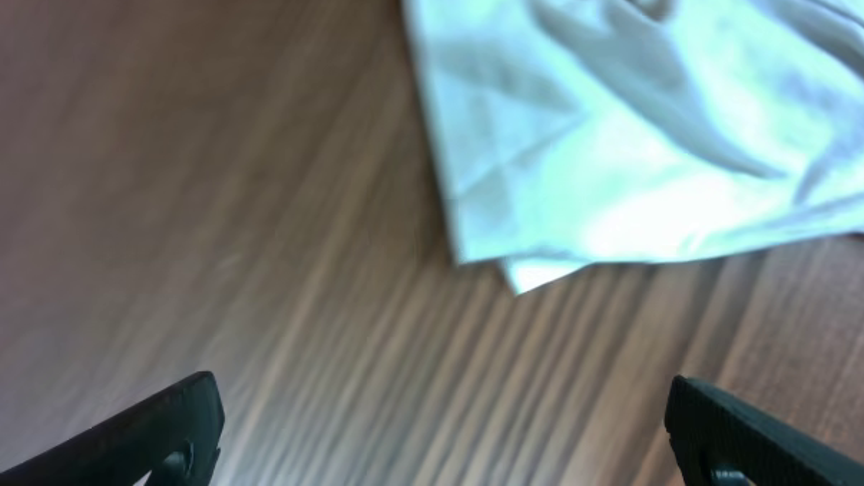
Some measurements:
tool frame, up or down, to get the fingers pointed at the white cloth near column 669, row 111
Up.
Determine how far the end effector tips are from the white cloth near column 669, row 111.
About 11.4 centimetres.
